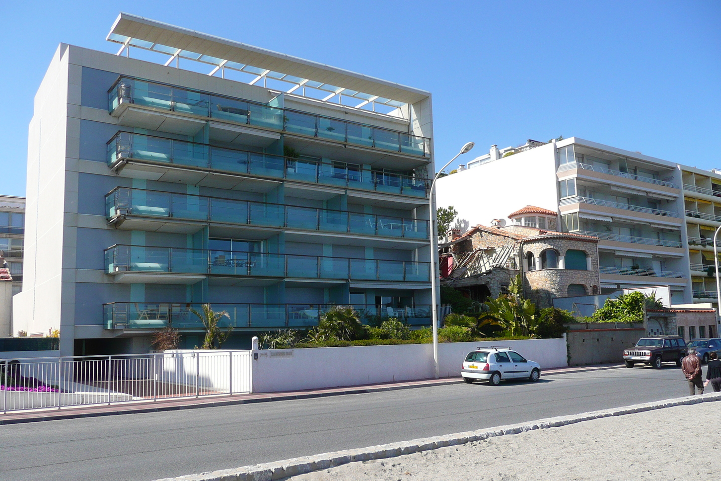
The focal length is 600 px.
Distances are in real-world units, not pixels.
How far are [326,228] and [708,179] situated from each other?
46.9m

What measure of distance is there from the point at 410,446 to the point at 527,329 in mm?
24395

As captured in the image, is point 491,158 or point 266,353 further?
point 491,158

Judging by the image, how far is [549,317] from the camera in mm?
32295

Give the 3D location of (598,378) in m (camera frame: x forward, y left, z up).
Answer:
(24.57, -9.82, -5.70)

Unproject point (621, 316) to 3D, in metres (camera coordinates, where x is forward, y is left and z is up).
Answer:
(37.22, -16.34, -4.74)

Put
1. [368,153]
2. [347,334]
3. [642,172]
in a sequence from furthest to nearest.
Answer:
[642,172] > [368,153] > [347,334]

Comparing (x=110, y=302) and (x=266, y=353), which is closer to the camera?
(x=266, y=353)

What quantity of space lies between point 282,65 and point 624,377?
24.9m

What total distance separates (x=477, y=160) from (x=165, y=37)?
38813 millimetres

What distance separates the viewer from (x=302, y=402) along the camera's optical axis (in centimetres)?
1893

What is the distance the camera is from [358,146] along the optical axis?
37.2 m

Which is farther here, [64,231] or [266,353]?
[64,231]

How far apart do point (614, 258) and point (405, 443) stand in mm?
46588

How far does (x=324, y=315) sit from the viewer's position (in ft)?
94.2

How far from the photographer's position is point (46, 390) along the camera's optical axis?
56.3 feet

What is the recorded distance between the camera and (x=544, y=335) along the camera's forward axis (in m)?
32.1

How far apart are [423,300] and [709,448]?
30.0 m

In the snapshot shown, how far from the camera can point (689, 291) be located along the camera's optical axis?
54.7 meters

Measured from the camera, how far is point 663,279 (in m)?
53.1

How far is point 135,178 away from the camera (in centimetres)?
3101

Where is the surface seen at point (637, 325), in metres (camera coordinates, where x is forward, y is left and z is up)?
(36.90, -17.19, -5.28)

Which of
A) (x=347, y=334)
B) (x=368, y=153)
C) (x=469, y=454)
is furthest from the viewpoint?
(x=368, y=153)
